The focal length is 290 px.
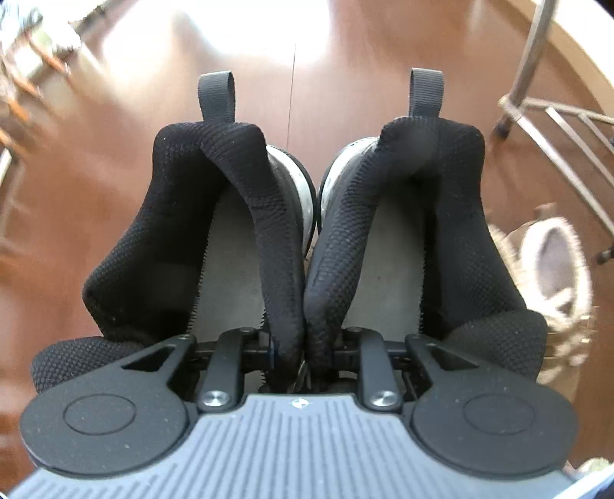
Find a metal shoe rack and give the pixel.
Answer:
[544,144]

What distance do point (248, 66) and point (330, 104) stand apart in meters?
0.205

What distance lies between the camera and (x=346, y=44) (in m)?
0.418

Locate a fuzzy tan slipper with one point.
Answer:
(548,264)

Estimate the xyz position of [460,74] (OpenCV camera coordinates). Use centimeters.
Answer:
(25.8, -29.7, 35.5)

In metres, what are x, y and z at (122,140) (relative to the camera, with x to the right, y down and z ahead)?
(-0.358, -0.219, 0.444)

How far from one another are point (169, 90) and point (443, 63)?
0.525 m

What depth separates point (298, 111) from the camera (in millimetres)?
374

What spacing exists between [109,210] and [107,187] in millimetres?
58

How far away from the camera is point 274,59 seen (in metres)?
0.434

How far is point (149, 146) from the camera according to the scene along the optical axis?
417 mm

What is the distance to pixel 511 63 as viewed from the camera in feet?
1.159

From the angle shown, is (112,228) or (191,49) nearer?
(112,228)

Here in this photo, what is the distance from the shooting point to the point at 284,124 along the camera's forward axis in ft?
1.211

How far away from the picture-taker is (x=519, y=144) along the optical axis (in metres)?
0.299

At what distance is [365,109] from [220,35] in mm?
463

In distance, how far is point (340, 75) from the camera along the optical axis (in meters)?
0.388

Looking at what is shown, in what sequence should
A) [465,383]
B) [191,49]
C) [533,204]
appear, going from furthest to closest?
[191,49] > [533,204] > [465,383]

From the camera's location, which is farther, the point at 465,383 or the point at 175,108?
the point at 175,108
